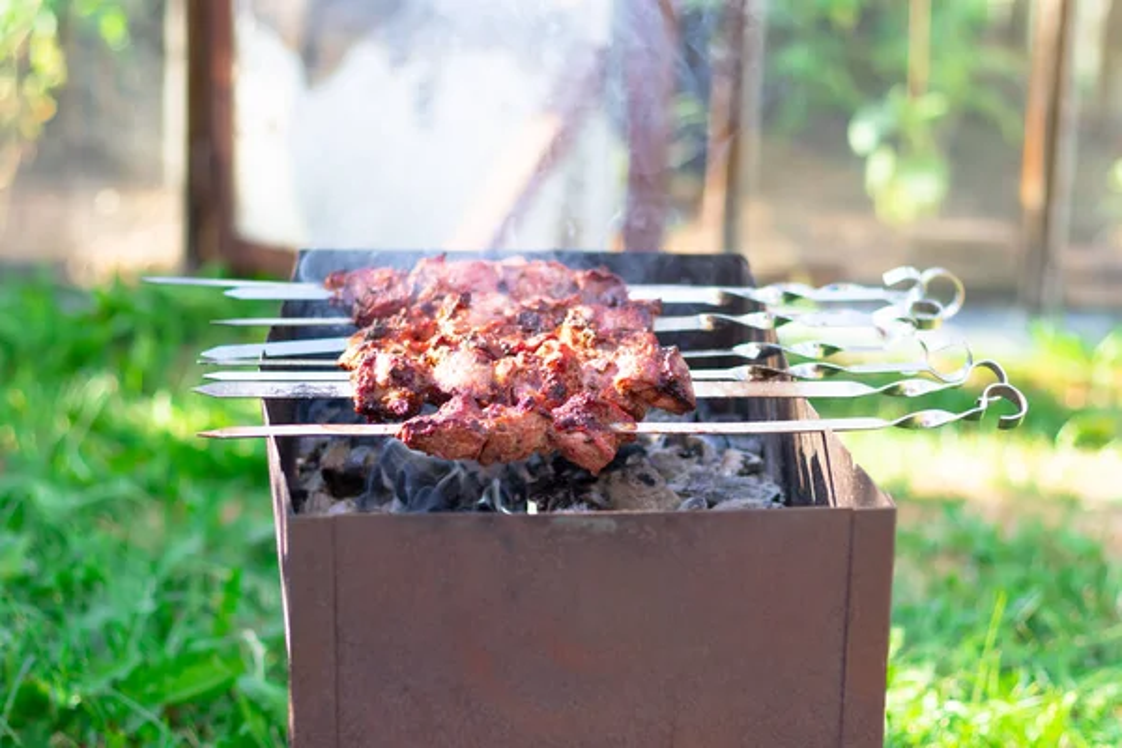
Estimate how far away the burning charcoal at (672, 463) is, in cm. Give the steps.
Edge pixels: (649, 461), (691, 461)
Actual size ≈ 8.2 cm
Size in pixels = 691 - 649 = 42 px
Focal length ≈ 1250 px
Distance = focal length × actual size / size in pixels = 1250 × 8.2 / 42 = 244.0 cm
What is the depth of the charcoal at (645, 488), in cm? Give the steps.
Edge pixels: (603, 494), (677, 494)
Actual size ≈ 13.0 cm
Size in pixels = 677 - 603 = 74 px
Distance = focal length × actual size / size in pixels = 1250 × 13.0 / 74 = 219.6 cm
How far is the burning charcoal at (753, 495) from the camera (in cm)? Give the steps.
Edge pixels: (717, 501), (784, 499)
Actual size ≈ 12.1 cm
Size in pixels = √((784 - 717)² + (501 - 499)²) = 67 px
Distance = focal length × actual size / size in pixels = 1250 × 12.1 / 67 = 225.7 cm
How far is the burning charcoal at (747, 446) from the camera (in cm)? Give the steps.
Edge pixels: (726, 436), (763, 448)
Actual size ≈ 8.1 cm
Size in pixels = √((763 - 726)² + (448 - 436)²) = 39 px
Distance = focal length × actual size / size in pixels = 1250 × 8.1 / 39 = 259.6 cm
